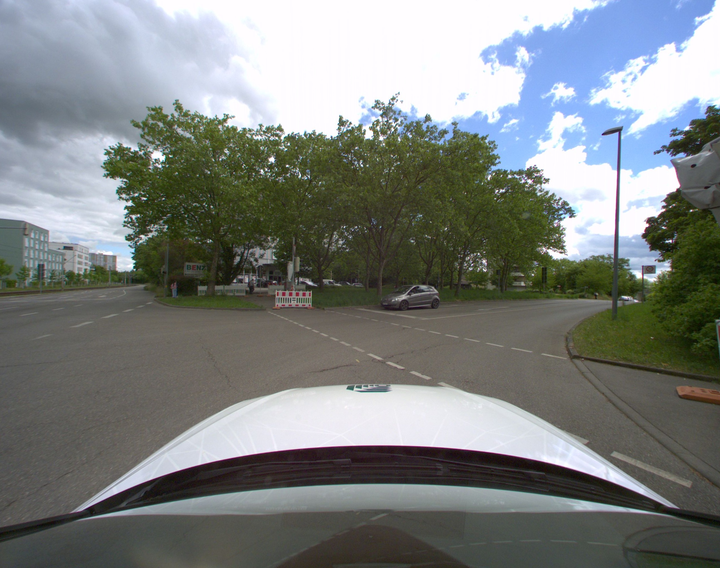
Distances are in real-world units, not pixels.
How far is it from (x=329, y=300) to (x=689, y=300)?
1545cm

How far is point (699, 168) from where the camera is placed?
2.79 meters

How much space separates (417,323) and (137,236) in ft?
74.2

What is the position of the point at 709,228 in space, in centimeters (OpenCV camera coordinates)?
(849, -131, 664)

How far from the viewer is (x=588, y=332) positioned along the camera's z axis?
8060mm

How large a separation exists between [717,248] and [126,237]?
2983 centimetres

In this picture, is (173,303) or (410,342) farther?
(173,303)

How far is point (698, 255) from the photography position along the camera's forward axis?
6221mm

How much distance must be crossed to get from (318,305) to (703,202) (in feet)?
52.1

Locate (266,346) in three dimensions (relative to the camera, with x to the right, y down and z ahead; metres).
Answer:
(-2.39, 1.54, 6.55)

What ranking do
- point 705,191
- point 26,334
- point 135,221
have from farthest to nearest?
1. point 135,221
2. point 26,334
3. point 705,191

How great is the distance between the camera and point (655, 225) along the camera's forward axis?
22837 millimetres

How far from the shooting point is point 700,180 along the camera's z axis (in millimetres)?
2789

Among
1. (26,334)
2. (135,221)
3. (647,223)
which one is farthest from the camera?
(647,223)

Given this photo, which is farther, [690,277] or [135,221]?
[135,221]

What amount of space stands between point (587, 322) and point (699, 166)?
963 centimetres

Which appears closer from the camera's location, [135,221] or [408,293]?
[408,293]

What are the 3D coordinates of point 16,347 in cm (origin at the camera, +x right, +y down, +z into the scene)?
(-795, 148, 615)

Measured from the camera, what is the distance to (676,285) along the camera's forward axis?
23.1 feet

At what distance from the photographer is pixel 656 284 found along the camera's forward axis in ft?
22.4

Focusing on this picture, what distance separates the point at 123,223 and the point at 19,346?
60.4ft

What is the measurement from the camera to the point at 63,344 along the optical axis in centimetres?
650

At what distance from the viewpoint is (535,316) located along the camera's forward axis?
13.4 m
